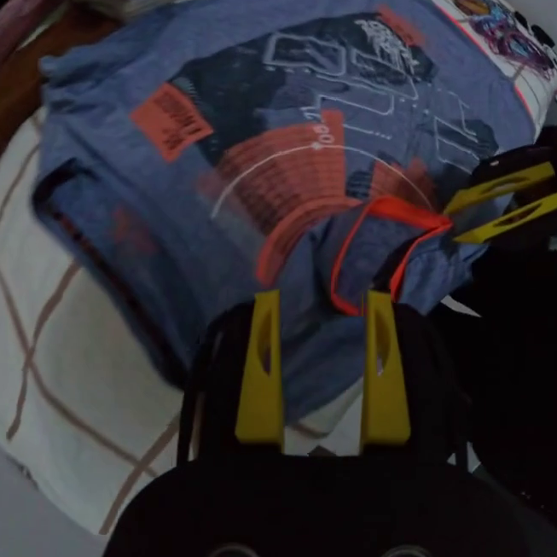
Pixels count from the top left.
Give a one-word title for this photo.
Laundry
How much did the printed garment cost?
Can't tell from the photo.
depth from camera for the blue t-shirt located at (282, 93)
(in millimeters) Just the number.
218
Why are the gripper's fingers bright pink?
The gripper's fingers are actually yellow, not pink.
Please report the distance between the lens and point (102, 316). (in millimeters) Just the number.
210
